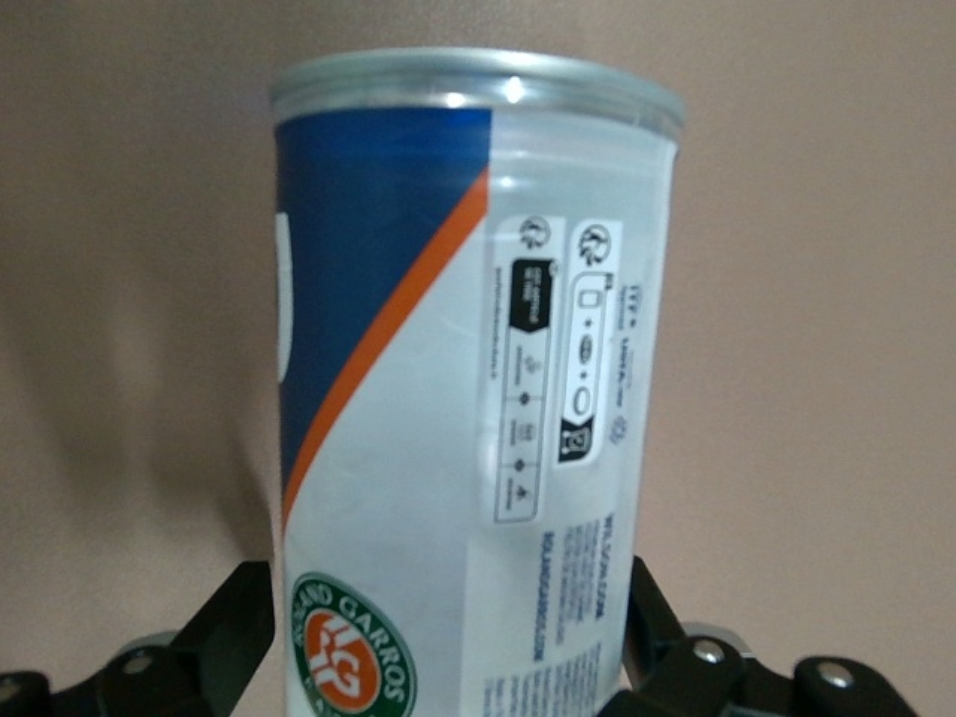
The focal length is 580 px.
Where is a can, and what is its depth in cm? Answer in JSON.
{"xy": [475, 194], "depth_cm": 8.2}
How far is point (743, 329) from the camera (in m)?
0.168
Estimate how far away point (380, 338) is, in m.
0.087
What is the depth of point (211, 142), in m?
0.139
